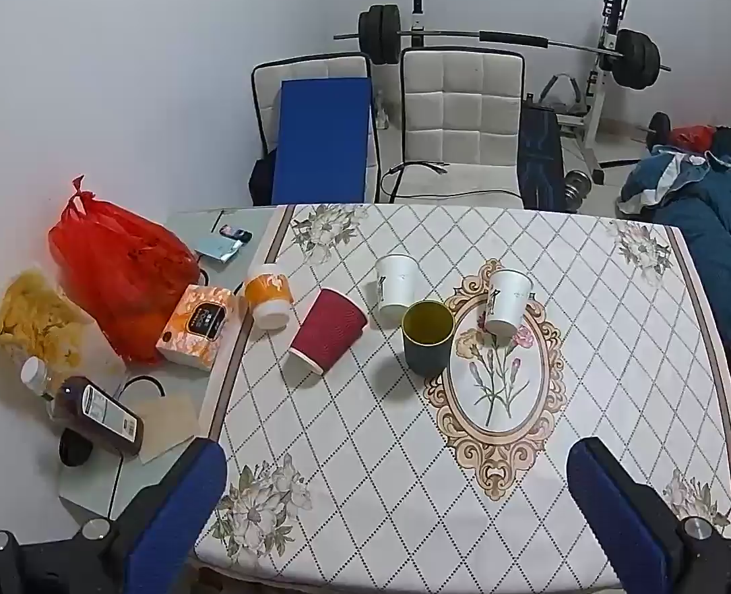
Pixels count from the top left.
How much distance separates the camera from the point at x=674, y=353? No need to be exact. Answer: 0.57 m
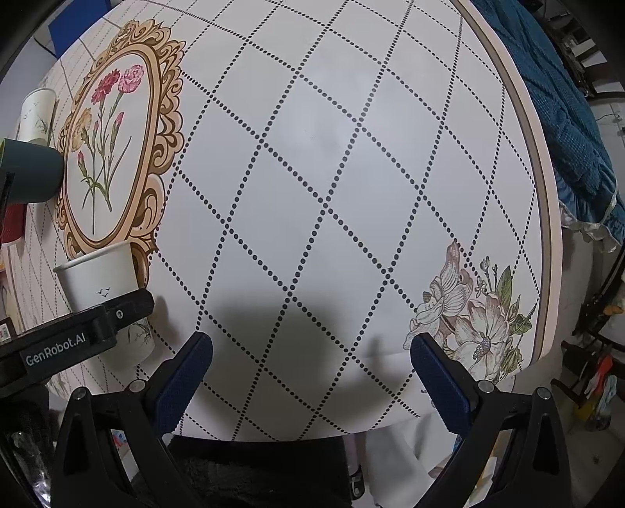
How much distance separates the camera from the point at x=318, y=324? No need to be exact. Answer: 0.15 m
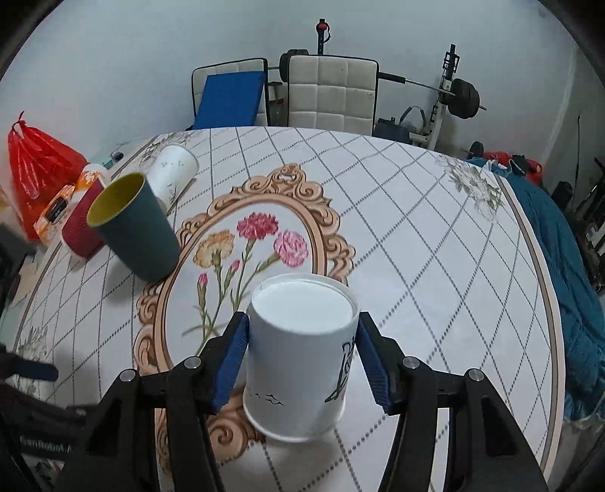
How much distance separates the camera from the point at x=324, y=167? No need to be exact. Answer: 0.33 m
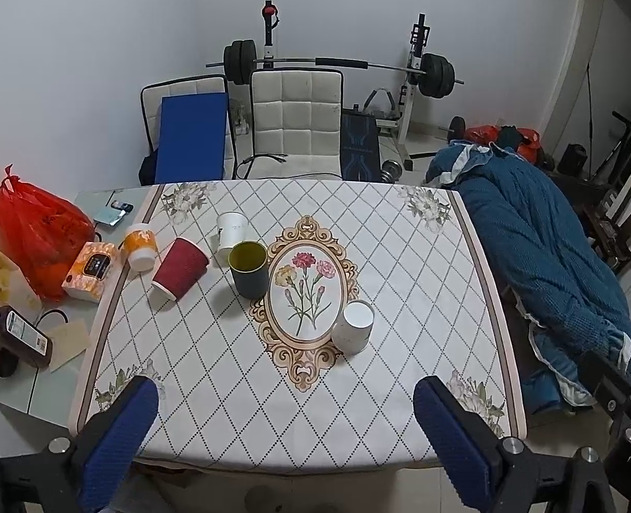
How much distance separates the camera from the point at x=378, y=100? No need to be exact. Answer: 2.32 m
